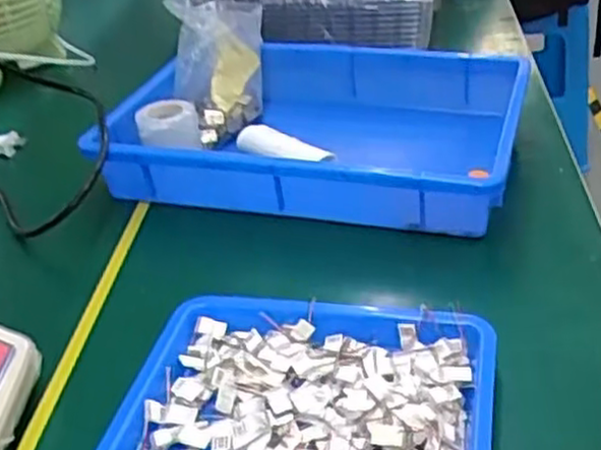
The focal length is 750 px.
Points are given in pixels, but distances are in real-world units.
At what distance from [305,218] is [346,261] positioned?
51 millimetres

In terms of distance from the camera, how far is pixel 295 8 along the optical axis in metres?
0.905

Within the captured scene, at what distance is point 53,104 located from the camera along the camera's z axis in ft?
2.918

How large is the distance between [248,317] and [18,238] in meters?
0.249

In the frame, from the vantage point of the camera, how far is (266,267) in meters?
0.644

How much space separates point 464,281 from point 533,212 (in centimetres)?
9.7

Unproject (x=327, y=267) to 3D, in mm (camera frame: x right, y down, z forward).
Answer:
(24, 35, 626)

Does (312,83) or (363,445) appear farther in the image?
(312,83)

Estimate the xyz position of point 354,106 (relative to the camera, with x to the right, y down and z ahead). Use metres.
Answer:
(0.059, -0.127, 0.798)

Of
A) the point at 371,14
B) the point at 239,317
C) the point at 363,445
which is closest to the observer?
the point at 363,445

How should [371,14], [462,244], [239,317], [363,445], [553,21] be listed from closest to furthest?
[363,445] → [239,317] → [462,244] → [371,14] → [553,21]

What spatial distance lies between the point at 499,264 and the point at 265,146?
25.5 centimetres

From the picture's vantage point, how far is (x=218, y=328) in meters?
0.522

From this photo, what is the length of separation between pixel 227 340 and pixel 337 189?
154mm

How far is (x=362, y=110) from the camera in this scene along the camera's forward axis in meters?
0.794

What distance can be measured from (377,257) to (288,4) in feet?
1.359

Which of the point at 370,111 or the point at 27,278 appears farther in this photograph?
the point at 370,111

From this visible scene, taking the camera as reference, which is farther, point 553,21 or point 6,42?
point 553,21

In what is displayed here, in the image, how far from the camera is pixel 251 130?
727 millimetres

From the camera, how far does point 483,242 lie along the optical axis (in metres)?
0.608

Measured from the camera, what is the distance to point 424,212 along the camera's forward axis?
589 millimetres

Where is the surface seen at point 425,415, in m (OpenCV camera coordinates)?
(0.074, 0.111, 0.434)

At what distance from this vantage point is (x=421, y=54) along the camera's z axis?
2.478ft
